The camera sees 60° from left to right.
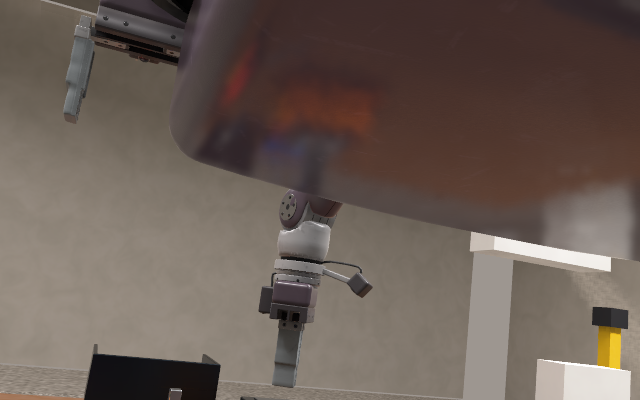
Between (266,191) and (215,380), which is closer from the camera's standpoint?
(215,380)

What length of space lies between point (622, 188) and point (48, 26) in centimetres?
835.6

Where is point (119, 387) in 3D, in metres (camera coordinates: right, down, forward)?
(-0.373, 0.348, 1.040)

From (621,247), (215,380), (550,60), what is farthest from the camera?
(215,380)

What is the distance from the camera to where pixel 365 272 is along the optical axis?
337.33 inches

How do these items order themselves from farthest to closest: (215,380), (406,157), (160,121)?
(160,121) → (215,380) → (406,157)

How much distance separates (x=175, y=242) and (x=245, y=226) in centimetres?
99.7

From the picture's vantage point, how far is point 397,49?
0.431 feet

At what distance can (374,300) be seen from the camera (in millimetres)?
8562

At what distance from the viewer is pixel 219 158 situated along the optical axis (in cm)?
25.8

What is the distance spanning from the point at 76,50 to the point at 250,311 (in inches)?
297.99

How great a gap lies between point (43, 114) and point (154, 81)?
148.7 centimetres

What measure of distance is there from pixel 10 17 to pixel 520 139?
27.694ft

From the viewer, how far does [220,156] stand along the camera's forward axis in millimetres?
254

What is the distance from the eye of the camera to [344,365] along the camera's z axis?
27.063 ft

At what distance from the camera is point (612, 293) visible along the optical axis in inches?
251.49

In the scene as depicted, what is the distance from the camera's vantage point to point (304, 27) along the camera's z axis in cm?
12.7

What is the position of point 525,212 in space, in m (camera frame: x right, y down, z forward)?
(0.106, 0.006, 0.289)

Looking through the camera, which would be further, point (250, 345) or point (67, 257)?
point (250, 345)

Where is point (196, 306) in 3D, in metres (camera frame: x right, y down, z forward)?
(-1.674, 1.444, 7.587)

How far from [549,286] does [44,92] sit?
7024mm

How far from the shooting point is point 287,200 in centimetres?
76.7

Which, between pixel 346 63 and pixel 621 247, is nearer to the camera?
pixel 346 63
